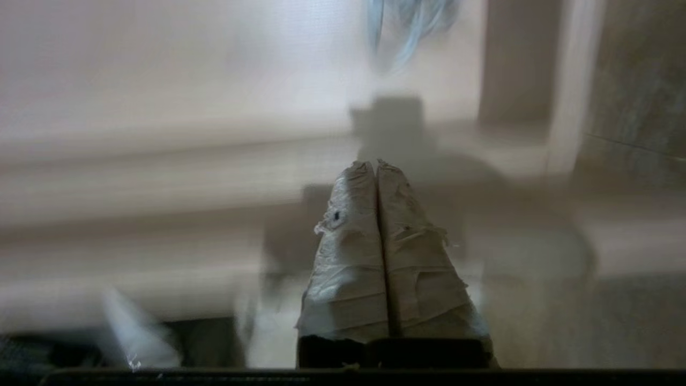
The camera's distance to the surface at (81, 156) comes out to 29.7 cm.
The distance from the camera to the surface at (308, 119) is 29.1 cm.
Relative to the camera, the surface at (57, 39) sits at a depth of 26.7 cm.
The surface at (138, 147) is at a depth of 29.7 cm.
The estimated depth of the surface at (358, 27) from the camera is 26.6 cm.
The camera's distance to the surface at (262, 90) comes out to 28.3 cm.
